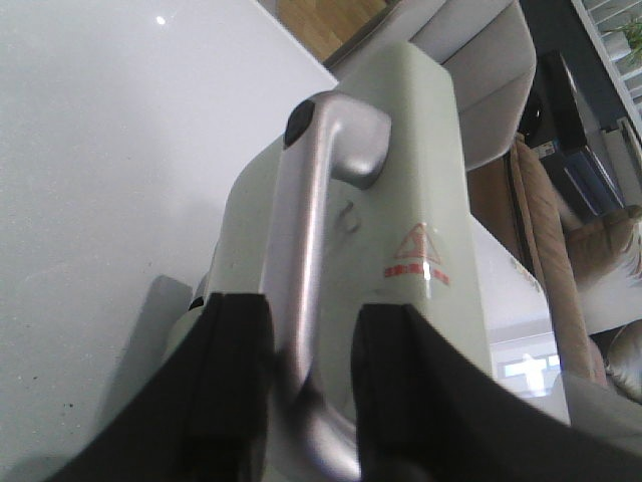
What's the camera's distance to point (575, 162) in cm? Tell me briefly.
The camera's distance to point (575, 162) comes out to 194.4 cm.

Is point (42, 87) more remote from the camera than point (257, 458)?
yep

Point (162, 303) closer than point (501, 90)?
yep

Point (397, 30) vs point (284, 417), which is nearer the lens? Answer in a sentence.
Of the two, point (397, 30) and point (284, 417), the one nearest the camera is point (284, 417).

